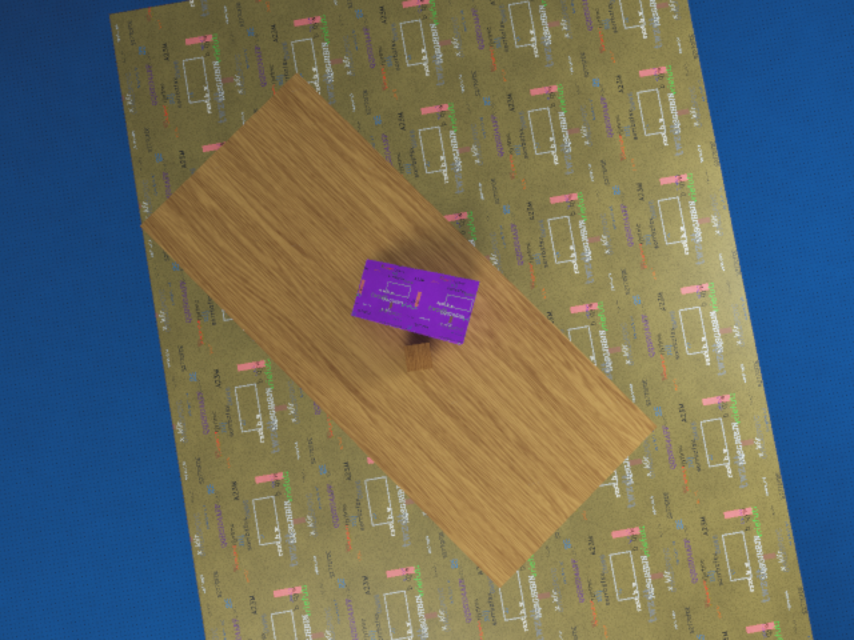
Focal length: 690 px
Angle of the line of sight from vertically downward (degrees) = 3
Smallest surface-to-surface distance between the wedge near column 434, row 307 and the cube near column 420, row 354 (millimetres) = 8
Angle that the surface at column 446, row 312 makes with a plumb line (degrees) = 59
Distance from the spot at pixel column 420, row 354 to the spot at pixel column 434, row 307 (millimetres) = 69
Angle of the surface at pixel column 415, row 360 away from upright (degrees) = 90
